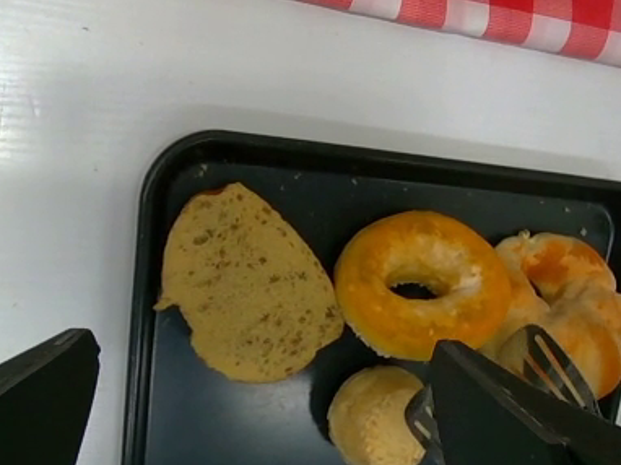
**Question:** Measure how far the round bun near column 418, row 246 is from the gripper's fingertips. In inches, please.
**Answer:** I estimate 8 in.

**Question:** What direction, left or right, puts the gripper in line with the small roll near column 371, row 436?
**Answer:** The answer is right.

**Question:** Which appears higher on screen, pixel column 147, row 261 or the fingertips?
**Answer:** In the picture, pixel column 147, row 261 appears higher than the fingertips.

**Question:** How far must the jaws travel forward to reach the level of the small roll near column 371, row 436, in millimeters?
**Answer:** That'd be 78 mm.

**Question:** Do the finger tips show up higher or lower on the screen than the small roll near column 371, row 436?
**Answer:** In the photo, the finger tips appear higher than the small roll near column 371, row 436.

